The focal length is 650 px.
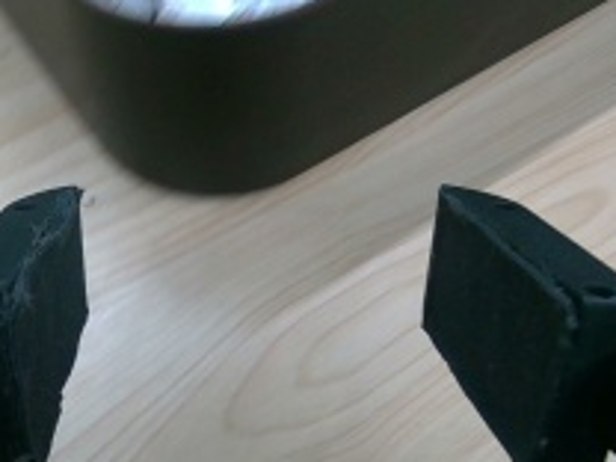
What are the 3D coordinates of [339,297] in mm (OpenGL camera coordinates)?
(8, -18, -173)

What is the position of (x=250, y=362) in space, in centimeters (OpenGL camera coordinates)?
(-1.5, -3.3, -16.1)

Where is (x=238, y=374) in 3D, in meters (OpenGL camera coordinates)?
(-0.018, -0.036, -0.159)

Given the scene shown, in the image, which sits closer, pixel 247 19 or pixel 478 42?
pixel 247 19

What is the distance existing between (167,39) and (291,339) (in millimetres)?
79

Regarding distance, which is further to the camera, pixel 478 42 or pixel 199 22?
pixel 478 42

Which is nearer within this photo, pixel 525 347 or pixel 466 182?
pixel 525 347

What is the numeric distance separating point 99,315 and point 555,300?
0.388ft

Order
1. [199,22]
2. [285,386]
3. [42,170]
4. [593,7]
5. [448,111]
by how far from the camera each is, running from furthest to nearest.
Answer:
[593,7] > [448,111] > [42,170] > [285,386] > [199,22]

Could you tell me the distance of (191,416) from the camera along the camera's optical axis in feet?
0.497

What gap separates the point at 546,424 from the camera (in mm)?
83

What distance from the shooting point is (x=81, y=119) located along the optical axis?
19.6 centimetres

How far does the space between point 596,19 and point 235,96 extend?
0.151 m

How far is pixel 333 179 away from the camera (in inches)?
7.62

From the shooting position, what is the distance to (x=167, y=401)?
153mm

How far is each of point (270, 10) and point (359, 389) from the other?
9.1cm

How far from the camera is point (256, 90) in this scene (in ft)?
0.500

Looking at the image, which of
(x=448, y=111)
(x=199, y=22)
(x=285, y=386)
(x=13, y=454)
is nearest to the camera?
(x=13, y=454)

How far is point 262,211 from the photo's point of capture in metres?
0.185

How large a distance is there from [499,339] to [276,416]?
76 mm

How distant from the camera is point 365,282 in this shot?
0.578ft

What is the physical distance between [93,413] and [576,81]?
181 millimetres

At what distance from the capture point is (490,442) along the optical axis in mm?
157
